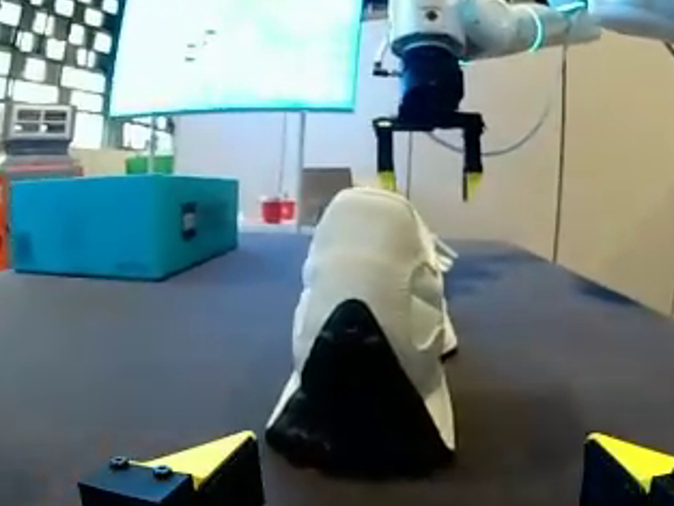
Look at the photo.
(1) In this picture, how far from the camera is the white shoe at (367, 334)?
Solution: Approximately 6.9 inches.
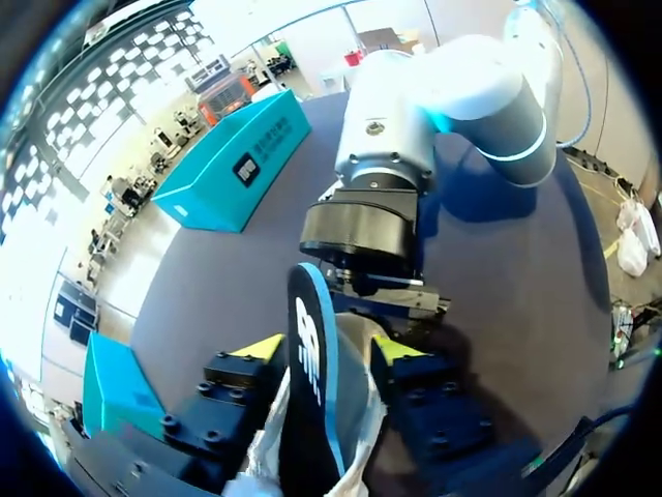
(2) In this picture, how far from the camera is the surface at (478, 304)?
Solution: Approximately 7.5 inches.
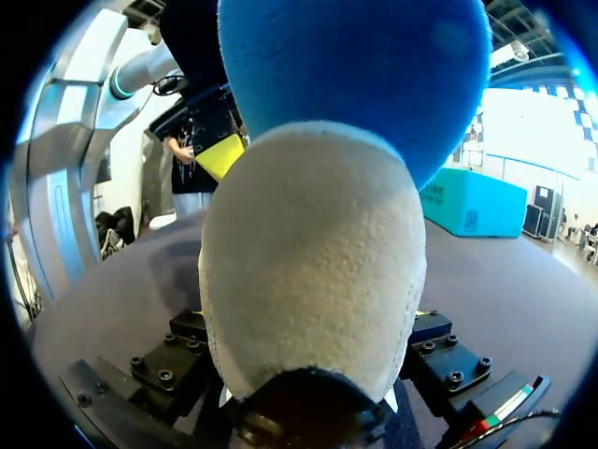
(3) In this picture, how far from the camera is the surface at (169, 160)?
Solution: Approximately 80.1 inches.
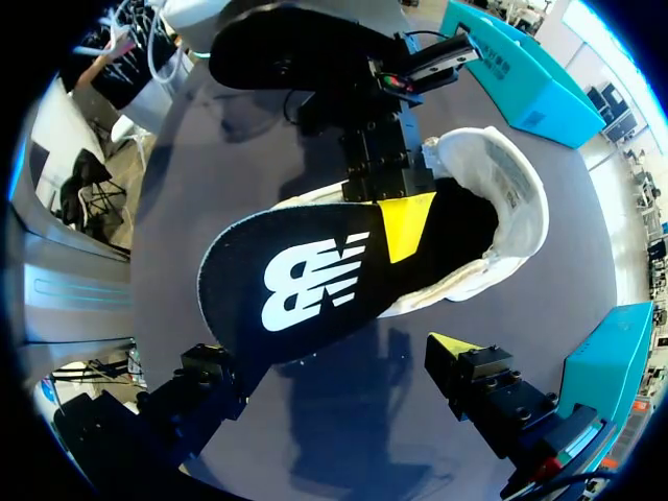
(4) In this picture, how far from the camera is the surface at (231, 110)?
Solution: Approximately 9.9 inches.
